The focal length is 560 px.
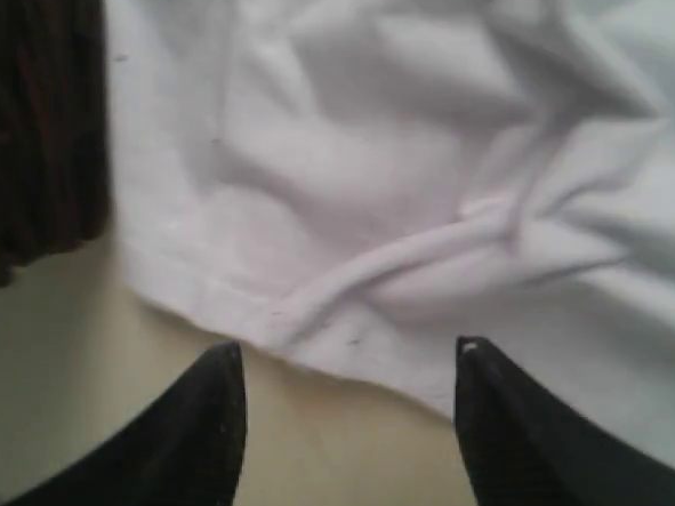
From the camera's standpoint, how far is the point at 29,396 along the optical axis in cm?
34.2

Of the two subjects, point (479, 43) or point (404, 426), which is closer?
point (479, 43)

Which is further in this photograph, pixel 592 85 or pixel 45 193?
pixel 45 193

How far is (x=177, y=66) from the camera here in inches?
7.87

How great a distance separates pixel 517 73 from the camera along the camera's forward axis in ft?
0.48

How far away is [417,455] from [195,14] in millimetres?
189

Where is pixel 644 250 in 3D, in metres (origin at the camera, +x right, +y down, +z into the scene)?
(0.086, -0.001, 0.159)

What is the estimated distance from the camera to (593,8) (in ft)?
0.45

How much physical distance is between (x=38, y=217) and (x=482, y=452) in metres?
0.17

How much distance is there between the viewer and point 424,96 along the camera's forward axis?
0.16m

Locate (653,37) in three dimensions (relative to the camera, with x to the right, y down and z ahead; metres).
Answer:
(0.076, -0.052, 0.135)

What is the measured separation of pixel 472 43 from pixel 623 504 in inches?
4.71

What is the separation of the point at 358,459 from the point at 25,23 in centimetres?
20.7

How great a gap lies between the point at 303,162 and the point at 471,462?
11.5 cm

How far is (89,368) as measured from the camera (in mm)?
304

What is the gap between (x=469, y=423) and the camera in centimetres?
10.7

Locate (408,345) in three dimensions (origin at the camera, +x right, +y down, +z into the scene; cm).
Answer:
(2.7, 3.5, 21.3)

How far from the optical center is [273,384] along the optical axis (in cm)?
25.2

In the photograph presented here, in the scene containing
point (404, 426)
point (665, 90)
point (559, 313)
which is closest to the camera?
point (665, 90)

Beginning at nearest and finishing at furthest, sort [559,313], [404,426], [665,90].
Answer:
[665,90] → [559,313] → [404,426]

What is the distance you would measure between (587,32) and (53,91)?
0.16m

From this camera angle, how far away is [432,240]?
17.9 cm

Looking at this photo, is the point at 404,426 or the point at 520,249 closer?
the point at 520,249
